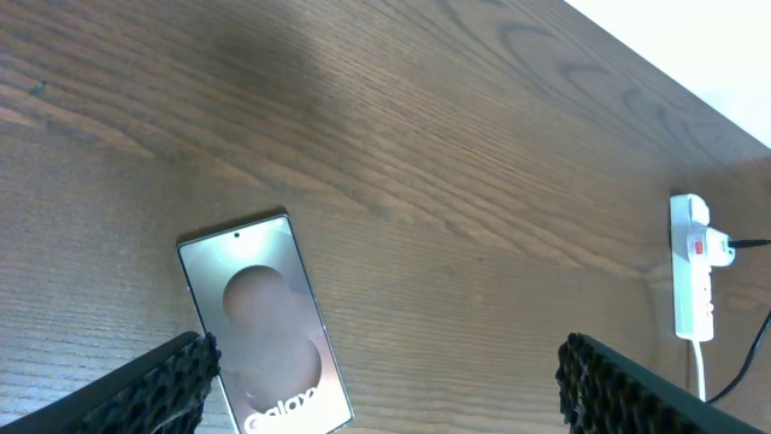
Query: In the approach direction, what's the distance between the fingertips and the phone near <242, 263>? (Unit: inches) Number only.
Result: 6.2
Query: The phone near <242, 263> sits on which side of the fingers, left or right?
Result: left
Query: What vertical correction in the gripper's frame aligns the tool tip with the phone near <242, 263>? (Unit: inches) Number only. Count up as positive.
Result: -3.0
